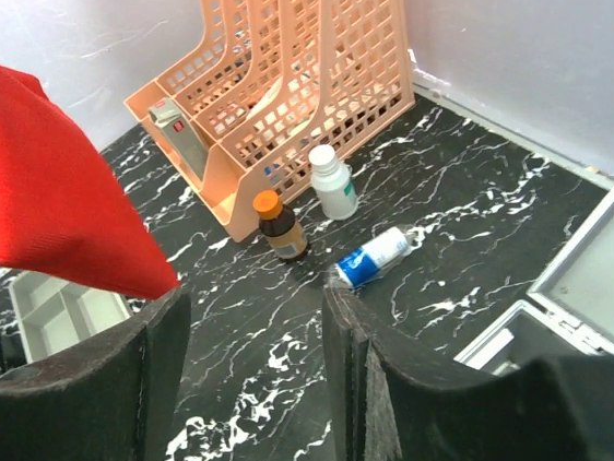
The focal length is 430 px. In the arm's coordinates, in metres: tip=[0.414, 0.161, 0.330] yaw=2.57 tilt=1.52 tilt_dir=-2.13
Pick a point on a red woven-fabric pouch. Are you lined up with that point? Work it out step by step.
Red woven-fabric pouch: at (32, 186)
Where the gripper would land if it went straight down: (377, 455)
Offset right in the picture ≈ -0.063 m
Offset up in the picture ≈ 0.027 m
Picture right, in the arm's axes = (cos(yaw), sin(yaw)) = (cos(2.57), sin(2.57)) = (-0.841, 0.541)
Picture up, in the arm's axes = (-sin(yaw), cos(yaw)) = (-0.541, -0.841)
Move = offset right * picture right + offset up * picture up = -0.063 * (-0.841, 0.541) + 0.027 * (-0.541, -0.841) = (0.038, -0.057) m
Goal = tip + move = (0.414, 0.161) + (0.038, -0.057) = (0.452, 0.104) m
Distance to move = sqrt(0.038^2 + (-0.057)^2) = 0.069 m
Lined up (within 0.02 m)? 0.069 >= 0.02, so no
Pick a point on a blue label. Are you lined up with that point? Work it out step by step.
Blue label: at (357, 266)
Where the gripper would land if it went straight down: (377, 455)
Offset right in the picture ≈ 0.009 m (as if seen from straight overhead; perspective puts the point's pixel left of the landing spot)
Offset up in the picture ≈ 0.183 m
Picture right, in the arm's axes = (cos(yaw), sin(yaw)) = (cos(2.57), sin(2.57)) = (-0.841, 0.541)
Picture up, in the arm's axes = (-sin(yaw), cos(yaw)) = (-0.541, -0.841)
Move = offset right * picture right + offset up * picture up = 0.009 * (-0.841, 0.541) + 0.183 * (-0.541, -0.841) = (-0.107, -0.149) m
Goal = tip + move = (0.414, 0.161) + (-0.107, -0.149) = (0.307, 0.012) m
Distance to move = sqrt((-0.107)^2 + (-0.149)^2) = 0.183 m
Lined up (within 0.02 m)? 0.183 >= 0.02, so no
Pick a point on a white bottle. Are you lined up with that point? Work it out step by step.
White bottle: at (330, 178)
Where the gripper would land if it went straight down: (377, 455)
Offset right in the picture ≈ -0.001 m
Offset up in the picture ≈ 0.273 m
Picture right, in the arm's axes = (cos(yaw), sin(yaw)) = (cos(2.57), sin(2.57)) = (-0.841, 0.541)
Picture up, in the arm's axes = (-sin(yaw), cos(yaw)) = (-0.541, -0.841)
Move = offset right * picture right + offset up * picture up = -0.001 * (-0.841, 0.541) + 0.273 * (-0.541, -0.841) = (-0.147, -0.230) m
Goal = tip + move = (0.414, 0.161) + (-0.147, -0.230) = (0.267, -0.069) m
Distance to move = sqrt((-0.147)^2 + (-0.230)^2) = 0.273 m
Lined up (within 0.02 m)? 0.273 >= 0.02, so no
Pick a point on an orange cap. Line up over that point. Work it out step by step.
Orange cap: at (268, 203)
Where the gripper would land if it went straight down: (377, 455)
Offset right in the picture ≈ -0.068 m
Offset up in the picture ≈ 0.235 m
Picture right, in the arm's axes = (cos(yaw), sin(yaw)) = (cos(2.57), sin(2.57)) = (-0.841, 0.541)
Picture up, in the arm's axes = (-sin(yaw), cos(yaw)) = (-0.541, -0.841)
Move = offset right * picture right + offset up * picture up = -0.068 * (-0.841, 0.541) + 0.235 * (-0.541, -0.841) = (-0.070, -0.234) m
Goal = tip + move = (0.414, 0.161) + (-0.070, -0.234) = (0.344, -0.073) m
Distance to move = sqrt((-0.070)^2 + (-0.234)^2) = 0.244 m
Lined up already (within 0.02 m)? 0.244 >= 0.02, so no
